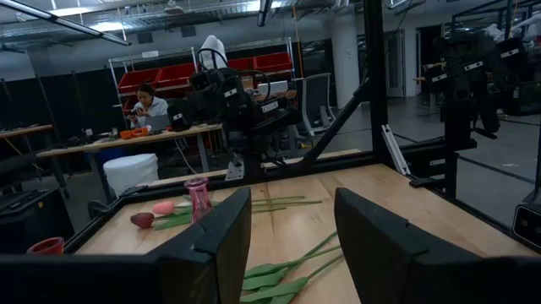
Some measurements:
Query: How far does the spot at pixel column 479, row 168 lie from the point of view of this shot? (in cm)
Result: It's about 267.5cm away.
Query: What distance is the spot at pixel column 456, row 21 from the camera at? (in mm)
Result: Maybe 4744mm.
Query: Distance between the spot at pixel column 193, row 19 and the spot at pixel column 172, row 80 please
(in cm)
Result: I get 175.4cm.
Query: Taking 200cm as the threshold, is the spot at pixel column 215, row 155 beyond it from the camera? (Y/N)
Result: Y
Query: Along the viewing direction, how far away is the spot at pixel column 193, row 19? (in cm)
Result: I'd say 461.3cm.
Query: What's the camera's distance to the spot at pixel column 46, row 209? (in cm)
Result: Close to 201.6cm.
